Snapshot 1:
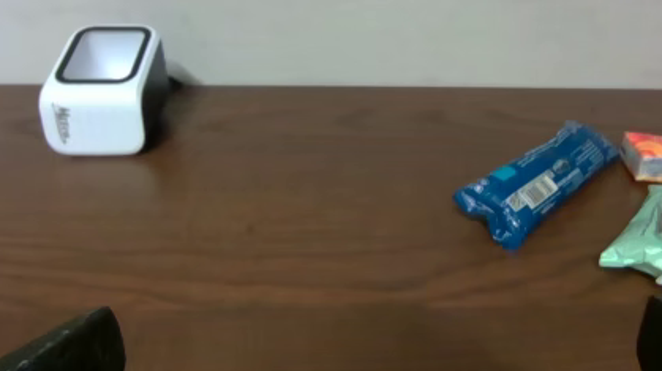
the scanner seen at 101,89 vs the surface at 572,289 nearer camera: the surface at 572,289
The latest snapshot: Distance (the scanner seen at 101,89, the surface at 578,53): 515 millimetres
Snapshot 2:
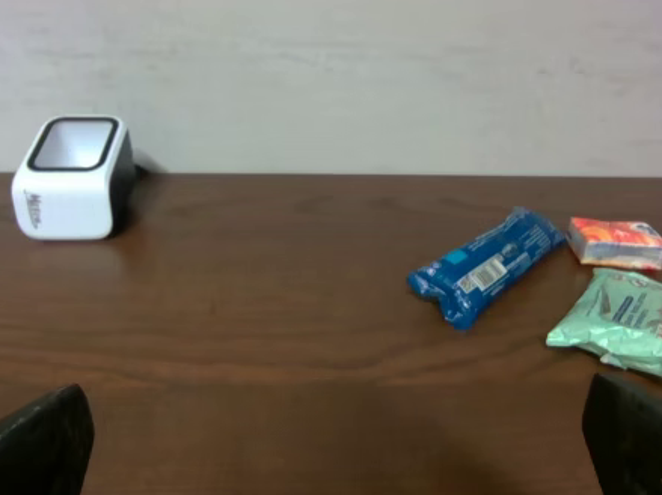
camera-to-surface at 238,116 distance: 570 millimetres
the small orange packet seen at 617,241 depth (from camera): 448 millimetres
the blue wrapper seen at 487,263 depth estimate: 389 millimetres
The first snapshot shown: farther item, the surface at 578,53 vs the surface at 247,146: the surface at 578,53
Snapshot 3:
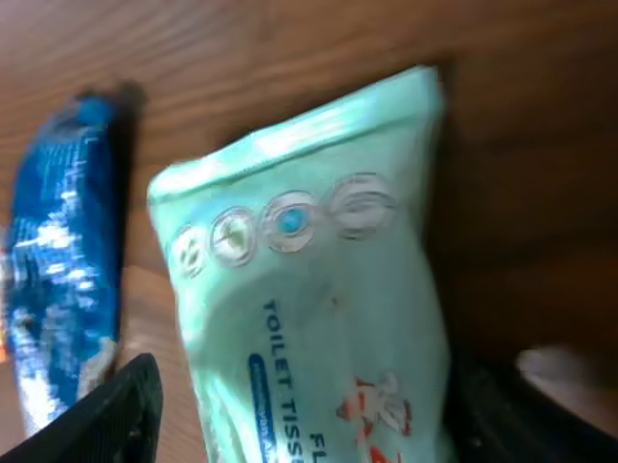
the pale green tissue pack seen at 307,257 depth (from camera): 85 millimetres
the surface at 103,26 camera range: 177 millimetres
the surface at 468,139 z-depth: 93 millimetres
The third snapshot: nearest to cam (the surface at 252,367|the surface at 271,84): the surface at 252,367
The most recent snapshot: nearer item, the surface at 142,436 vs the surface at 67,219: the surface at 142,436
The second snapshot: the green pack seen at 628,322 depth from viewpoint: 335 millimetres
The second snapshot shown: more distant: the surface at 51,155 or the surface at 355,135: the surface at 355,135
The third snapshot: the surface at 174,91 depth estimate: 152 millimetres
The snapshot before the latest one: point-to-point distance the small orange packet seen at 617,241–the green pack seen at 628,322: 140 millimetres
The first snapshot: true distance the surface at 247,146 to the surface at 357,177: 118 millimetres
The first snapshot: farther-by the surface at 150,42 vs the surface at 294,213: 87 millimetres
